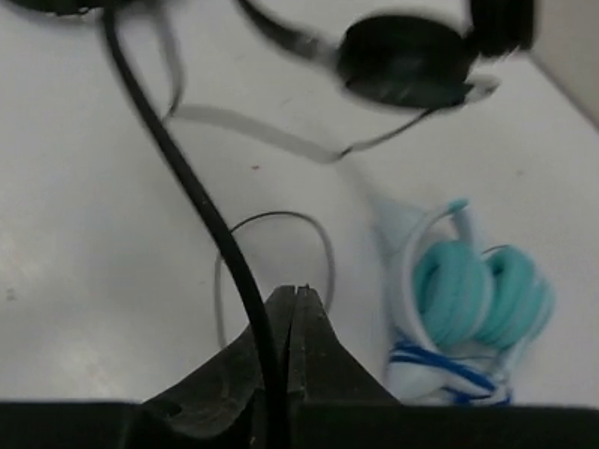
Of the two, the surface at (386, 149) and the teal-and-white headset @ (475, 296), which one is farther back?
I think the surface at (386, 149).
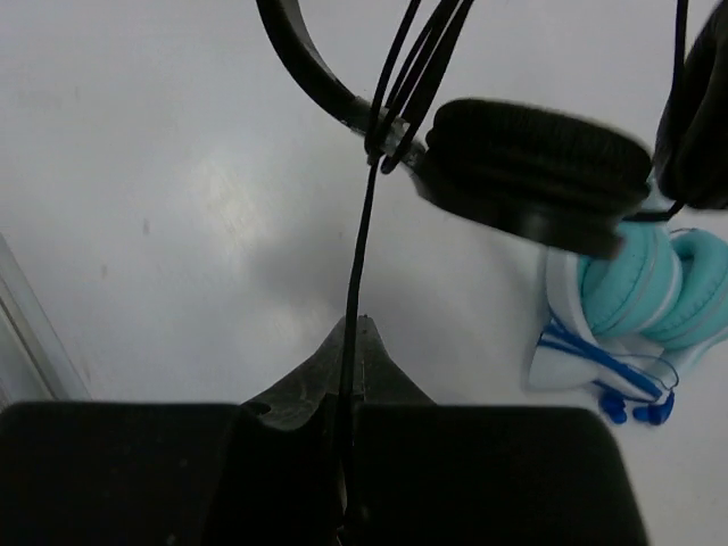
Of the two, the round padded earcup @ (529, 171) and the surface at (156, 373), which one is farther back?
I think the surface at (156, 373).
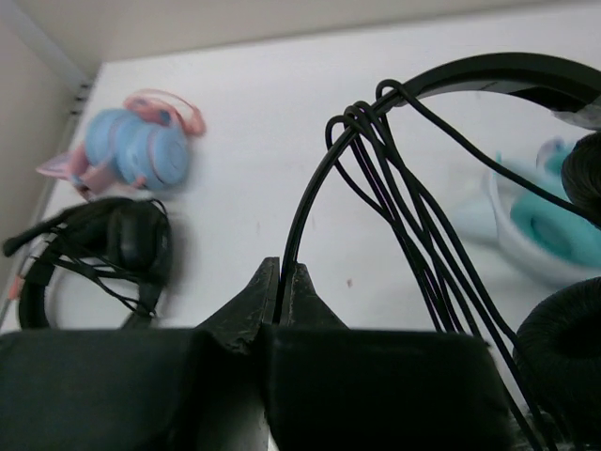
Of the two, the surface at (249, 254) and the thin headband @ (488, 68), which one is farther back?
I think the surface at (249, 254).
